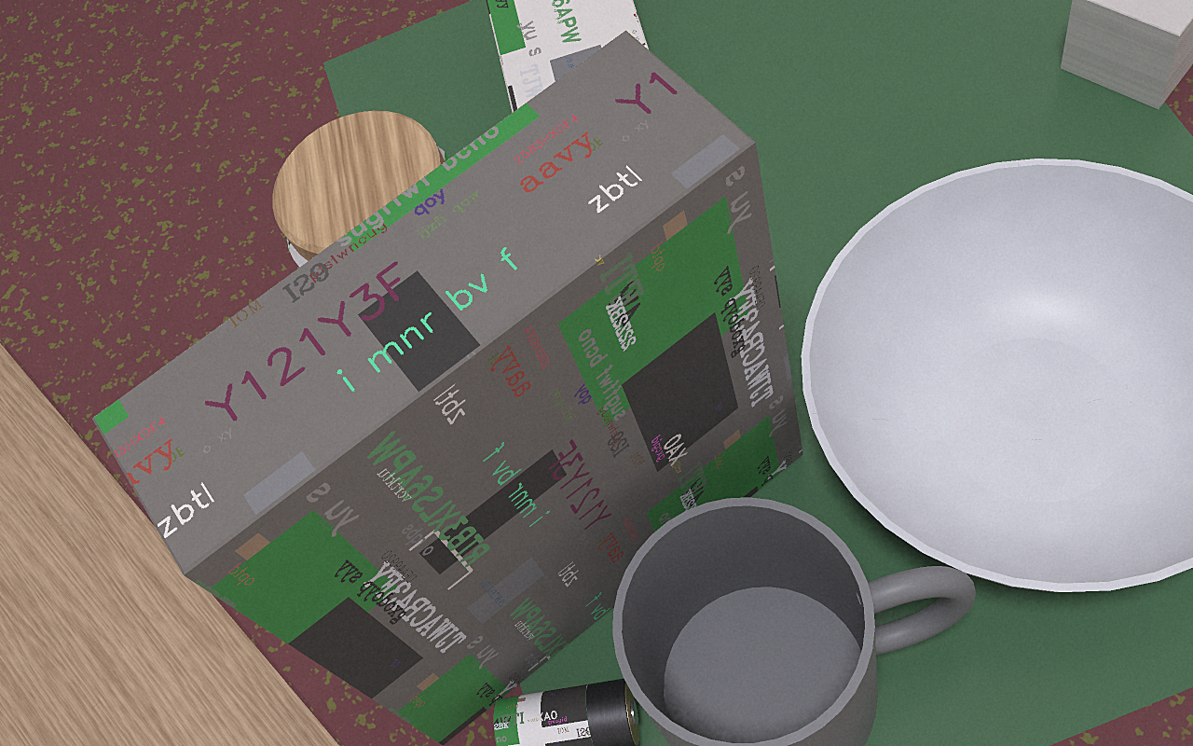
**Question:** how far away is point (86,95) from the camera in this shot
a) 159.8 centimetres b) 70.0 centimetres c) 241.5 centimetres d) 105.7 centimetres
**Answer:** b

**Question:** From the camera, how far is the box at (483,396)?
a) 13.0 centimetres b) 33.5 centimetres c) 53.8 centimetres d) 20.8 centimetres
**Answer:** b

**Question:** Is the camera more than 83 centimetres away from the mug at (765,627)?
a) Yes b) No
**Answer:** b

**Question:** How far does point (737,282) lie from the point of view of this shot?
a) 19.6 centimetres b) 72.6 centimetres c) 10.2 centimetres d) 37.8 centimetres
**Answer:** d

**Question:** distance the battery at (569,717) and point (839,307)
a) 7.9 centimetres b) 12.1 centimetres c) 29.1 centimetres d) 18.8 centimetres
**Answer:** d

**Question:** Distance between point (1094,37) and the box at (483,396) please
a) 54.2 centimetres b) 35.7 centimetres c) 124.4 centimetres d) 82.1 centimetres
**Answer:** b

